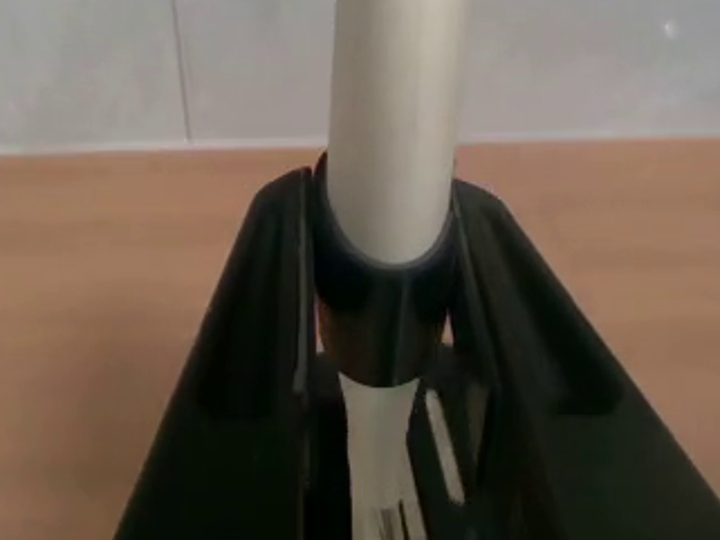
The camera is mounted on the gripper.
Operator: How much distance separates the camera from the surface at (54, 61)? Reply in plain English.
Robot: Looking through the camera, the surface at (54, 61) is about 62.9 cm away.
Operator: What's the spatial distance between the surface at (194, 252) and the surface at (81, 79)? Reply in plain English.
Robot: The distance separating the surface at (194, 252) and the surface at (81, 79) is roughly 21.4 cm.
Operator: What's the difference between how far the surface at (194, 252) is and how far the surface at (21, 332) is from the camera? Reply in plain English.
Robot: The depth of the surface at (194, 252) minus the depth of the surface at (21, 332) comes out to 7.6 cm.
Operator: the depth at the surface at (50, 72)? Reply in plain English.
Robot: The depth at the surface at (50, 72) is 63.7 cm.
Operator: What depth would a depth sensor at the camera report for the surface at (81, 79)? Reply in plain English.
Robot: The surface at (81, 79) sits 64.5 cm from the camera.
